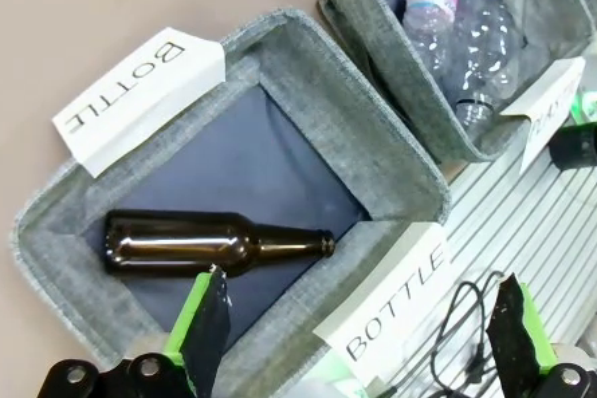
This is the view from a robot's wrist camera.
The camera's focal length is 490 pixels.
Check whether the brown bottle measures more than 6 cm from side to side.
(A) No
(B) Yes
(A) No
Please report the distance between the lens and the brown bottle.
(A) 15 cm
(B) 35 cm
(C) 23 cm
(B) 35 cm
